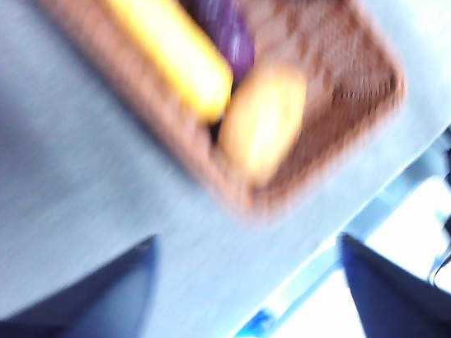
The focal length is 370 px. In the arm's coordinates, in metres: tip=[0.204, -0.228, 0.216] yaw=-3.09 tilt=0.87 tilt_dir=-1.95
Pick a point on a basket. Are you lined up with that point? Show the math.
Basket: at (341, 96)
Going straight down, the gripper lands at: (137, 296)
Gap right in the image ≈ 0.176 m
Gap up in the image ≈ 0.199 m
Image right, in the arm's axes = (cos(yaw), sin(yaw)) = (cos(-3.09), sin(-3.09)) = (-0.999, -0.052)
Image up, in the arm's axes = (-sin(yaw), cos(yaw)) = (0.052, -0.999)
Move = gap right × image right + gap up × image up = 0.176 × (-0.999, -0.052) + 0.199 × (0.052, -0.999) = (-0.165, -0.208) m
New position = tip + move = (0.204, -0.228) + (-0.165, -0.208) = (0.039, -0.436) m
Length of the move = √((-0.165)² + (-0.208)²) = 0.265 m
Lined up (within 0.02 m)? 0.265 ≥ 0.02, so no
